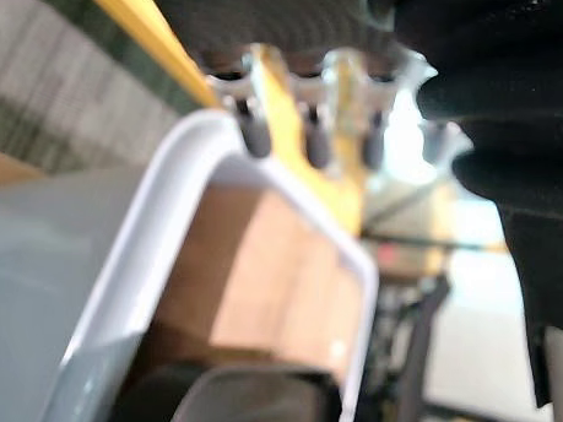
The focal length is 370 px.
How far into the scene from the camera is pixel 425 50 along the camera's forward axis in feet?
0.205

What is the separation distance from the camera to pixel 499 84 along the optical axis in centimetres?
4.9

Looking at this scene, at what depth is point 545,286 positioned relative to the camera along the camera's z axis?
0.061 metres

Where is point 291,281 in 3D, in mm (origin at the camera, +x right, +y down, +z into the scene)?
(9, 56, 292)

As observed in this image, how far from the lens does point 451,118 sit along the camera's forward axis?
6.1 cm

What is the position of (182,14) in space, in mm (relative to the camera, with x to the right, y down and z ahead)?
(-20, -42, 86)

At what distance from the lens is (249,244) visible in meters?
0.241

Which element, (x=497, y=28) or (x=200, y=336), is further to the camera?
(x=200, y=336)

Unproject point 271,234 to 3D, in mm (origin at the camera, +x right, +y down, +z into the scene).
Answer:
(-6, 17, 262)

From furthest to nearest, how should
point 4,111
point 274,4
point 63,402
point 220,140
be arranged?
point 4,111
point 220,140
point 63,402
point 274,4

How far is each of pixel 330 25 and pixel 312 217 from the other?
278 millimetres

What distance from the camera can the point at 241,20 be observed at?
0.085 metres

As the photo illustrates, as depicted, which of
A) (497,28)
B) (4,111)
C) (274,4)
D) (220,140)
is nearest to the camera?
(497,28)

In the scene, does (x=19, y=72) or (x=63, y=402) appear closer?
(x=63, y=402)

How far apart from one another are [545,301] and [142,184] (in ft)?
0.633

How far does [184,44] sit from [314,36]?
33 mm

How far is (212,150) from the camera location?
9.01 inches

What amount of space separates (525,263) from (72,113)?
68.3cm

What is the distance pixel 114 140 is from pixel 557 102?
2.363 ft

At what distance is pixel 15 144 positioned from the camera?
567mm

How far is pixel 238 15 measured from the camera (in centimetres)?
8.4

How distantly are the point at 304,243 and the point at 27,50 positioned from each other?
510mm

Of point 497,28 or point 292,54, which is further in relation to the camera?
point 292,54
